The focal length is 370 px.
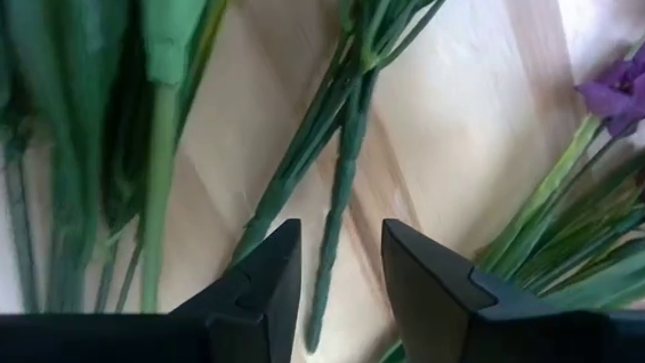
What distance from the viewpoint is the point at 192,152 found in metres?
0.110

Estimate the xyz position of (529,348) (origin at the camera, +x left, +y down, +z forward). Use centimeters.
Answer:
(-2.7, 2.2, 4.8)

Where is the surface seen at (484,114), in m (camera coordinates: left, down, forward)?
(-0.056, -0.023, 0.127)

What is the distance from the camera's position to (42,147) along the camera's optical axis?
0.098 metres

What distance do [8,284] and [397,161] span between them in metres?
0.126

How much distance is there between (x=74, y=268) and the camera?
0.106m

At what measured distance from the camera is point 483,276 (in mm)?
71

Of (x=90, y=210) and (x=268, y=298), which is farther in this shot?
(x=90, y=210)

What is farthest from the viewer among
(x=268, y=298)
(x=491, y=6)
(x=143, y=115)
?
(x=491, y=6)

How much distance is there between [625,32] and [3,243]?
8.41 inches

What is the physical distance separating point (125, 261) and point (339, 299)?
72 millimetres

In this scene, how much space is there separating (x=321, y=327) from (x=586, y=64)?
0.436ft

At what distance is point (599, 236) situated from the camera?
13.7 centimetres

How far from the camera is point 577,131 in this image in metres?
0.136

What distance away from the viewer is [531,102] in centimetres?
13.0

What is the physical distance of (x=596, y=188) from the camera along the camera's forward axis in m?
0.139

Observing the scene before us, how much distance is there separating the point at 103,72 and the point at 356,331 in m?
0.117

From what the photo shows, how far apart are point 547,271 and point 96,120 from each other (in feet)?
0.509

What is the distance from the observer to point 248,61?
107 millimetres

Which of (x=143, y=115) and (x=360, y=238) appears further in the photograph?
(x=360, y=238)

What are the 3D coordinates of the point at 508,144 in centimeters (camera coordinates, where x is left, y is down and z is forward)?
(-6.6, -1.3, 13.2)

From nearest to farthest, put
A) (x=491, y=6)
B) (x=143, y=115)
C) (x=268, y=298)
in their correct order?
(x=268, y=298)
(x=143, y=115)
(x=491, y=6)

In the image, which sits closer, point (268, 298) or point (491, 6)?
point (268, 298)
